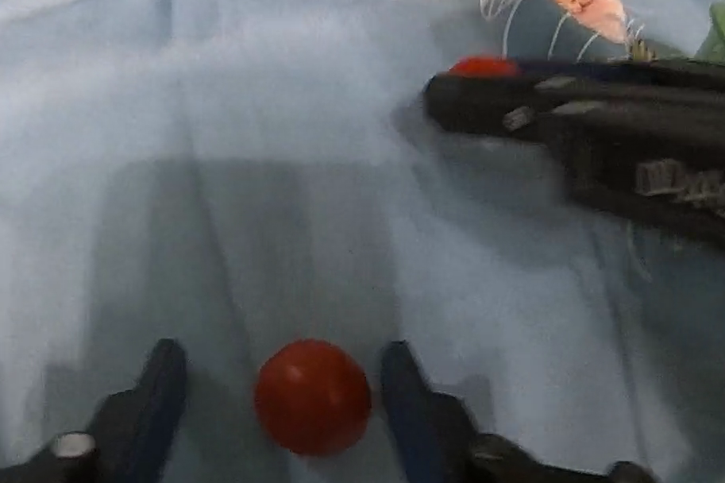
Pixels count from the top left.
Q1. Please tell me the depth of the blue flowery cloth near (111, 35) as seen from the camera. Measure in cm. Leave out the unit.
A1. 15.9

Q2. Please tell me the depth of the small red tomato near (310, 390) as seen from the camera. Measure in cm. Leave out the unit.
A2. 10.5

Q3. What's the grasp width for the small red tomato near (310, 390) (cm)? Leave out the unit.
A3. 2.7

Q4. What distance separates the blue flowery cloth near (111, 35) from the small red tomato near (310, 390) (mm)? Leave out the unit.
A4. 139

